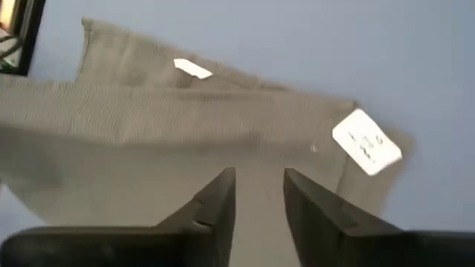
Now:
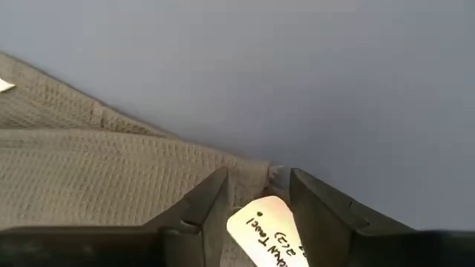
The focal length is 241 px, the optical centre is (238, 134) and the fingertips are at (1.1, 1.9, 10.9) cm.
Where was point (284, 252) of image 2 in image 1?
[368, 147]
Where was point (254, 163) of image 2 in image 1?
[346, 100]
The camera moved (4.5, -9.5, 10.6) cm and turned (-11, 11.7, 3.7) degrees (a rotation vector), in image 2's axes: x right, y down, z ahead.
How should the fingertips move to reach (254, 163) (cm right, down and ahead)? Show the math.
Same point in image 1: (346, 100)
Lens distortion: small
Without the rotation = (346, 100) rotated by (11, -11.7, -3.7) degrees = (291, 49)
Shift in y = 49 − 163 = -114 px
Pixels from centre = 49 − 134 = -85 px
Depth = (focal length × move down − pixels from centre × move ahead) ÷ shift = (241 × (-9.5) − (-85) × 10.6) ÷ (-114) = (-2289.5 − (-901)) ÷ (-114) = -1388.5 ÷ (-114) = 12.2 cm
Right of the camera = (x − centre x) × depth ÷ focal length = (254 − 238) × 12.2 ÷ 241 = 0.8 cm
Down from the camera = (y − centre y) × depth ÷ focal length = (163 − 134) × 12.2 ÷ 241 = 1.5 cm
Offset = (right, down, depth) − fingertips = (0.8, 1.5, 12.2) − (1.1, 1.9, 10.9) = (-0.3, -0.4, 1.3) cm
Is that point where the fingertips would close? maybe
